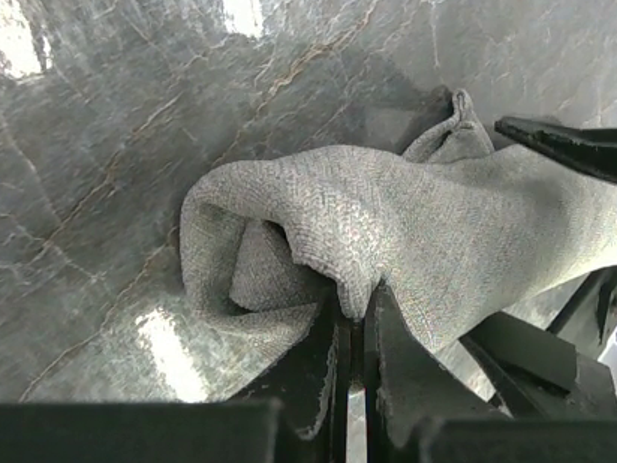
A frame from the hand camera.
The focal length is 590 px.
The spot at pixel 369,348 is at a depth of 10 cm.
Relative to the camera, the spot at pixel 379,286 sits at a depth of 14 cm.
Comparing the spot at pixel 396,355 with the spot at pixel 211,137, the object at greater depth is the spot at pixel 211,137.
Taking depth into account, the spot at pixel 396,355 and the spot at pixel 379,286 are 5 cm apart.
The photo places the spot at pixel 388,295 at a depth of 13 cm.
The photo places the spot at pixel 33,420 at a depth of 4 cm.
